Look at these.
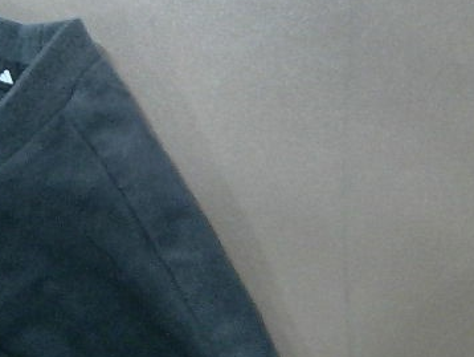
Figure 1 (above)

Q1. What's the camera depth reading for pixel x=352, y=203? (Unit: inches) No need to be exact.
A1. 7

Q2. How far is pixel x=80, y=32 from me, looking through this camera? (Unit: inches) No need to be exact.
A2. 7

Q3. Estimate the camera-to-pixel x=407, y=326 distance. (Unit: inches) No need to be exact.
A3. 6

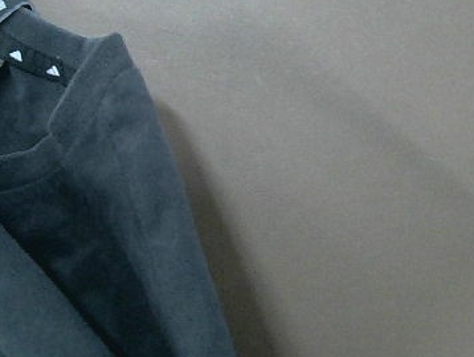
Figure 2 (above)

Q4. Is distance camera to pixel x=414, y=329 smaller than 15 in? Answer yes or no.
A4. Yes.

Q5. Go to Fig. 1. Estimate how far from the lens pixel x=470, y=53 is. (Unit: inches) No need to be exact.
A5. 7

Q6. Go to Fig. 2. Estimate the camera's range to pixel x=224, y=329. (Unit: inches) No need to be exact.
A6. 8

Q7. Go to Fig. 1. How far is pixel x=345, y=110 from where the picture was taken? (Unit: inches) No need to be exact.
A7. 7

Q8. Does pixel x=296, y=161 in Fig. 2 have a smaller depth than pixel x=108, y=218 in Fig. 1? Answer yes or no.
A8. No.

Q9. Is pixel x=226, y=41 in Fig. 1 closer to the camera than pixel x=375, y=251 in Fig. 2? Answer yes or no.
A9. Yes.

